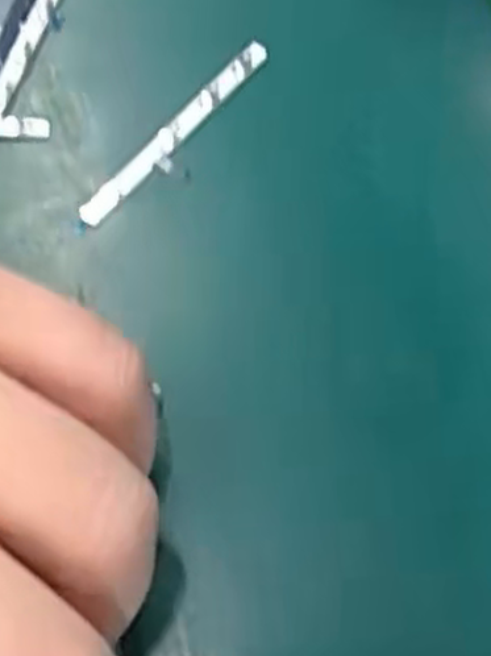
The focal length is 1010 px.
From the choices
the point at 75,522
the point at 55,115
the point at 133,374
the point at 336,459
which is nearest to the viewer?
the point at 75,522

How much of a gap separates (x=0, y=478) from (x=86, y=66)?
11.6cm

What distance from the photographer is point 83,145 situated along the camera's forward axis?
0.724ft

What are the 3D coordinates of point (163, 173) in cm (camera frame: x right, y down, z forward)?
(-1.8, -3.4, 21.9)

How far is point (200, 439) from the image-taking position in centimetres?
19.9

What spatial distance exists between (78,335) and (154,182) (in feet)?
0.210

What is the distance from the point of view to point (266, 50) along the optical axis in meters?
0.230

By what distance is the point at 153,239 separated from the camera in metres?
0.215

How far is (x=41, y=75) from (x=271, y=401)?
91mm

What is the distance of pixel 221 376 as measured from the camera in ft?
0.675

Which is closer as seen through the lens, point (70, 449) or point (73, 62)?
point (70, 449)

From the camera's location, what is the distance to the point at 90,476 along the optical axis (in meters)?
0.149

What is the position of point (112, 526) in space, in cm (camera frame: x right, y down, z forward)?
(-1.9, 2.8, 14.7)

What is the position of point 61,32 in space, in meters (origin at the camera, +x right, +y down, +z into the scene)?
(-0.043, -0.069, 0.231)

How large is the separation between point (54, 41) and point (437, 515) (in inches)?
5.28

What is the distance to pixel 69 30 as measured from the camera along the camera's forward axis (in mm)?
231

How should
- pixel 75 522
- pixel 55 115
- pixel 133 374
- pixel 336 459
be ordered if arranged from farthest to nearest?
pixel 55 115 > pixel 336 459 > pixel 133 374 > pixel 75 522

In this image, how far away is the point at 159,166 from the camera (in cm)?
21.9

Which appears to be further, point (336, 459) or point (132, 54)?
point (132, 54)

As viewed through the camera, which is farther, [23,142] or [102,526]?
[23,142]

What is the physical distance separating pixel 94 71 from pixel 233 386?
0.263 feet

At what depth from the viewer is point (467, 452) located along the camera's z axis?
0.198 metres
